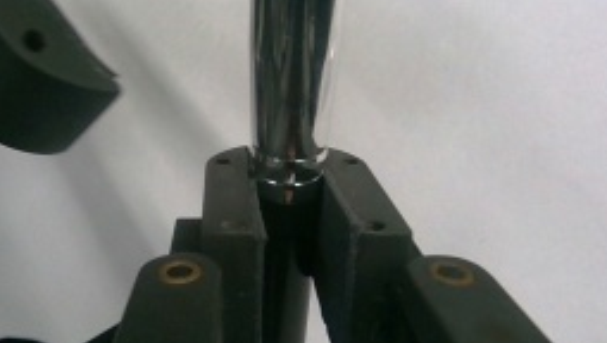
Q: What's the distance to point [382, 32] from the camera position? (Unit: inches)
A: about 9.3 inches
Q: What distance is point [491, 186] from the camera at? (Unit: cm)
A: about 20.2 centimetres
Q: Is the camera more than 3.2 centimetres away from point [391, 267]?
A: yes
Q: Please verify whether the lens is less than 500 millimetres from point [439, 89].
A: yes
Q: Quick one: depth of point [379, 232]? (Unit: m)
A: about 0.077 metres
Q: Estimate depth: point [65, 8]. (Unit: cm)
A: about 22.6 centimetres
